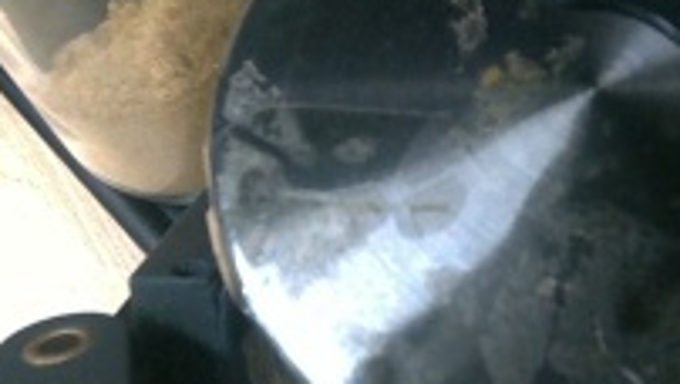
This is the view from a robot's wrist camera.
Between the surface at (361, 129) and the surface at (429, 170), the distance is 0.8 cm.
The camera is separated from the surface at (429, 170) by 6.9 cm.
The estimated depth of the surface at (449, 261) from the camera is 6.6 cm.
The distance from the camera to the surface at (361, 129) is 7.2 cm.
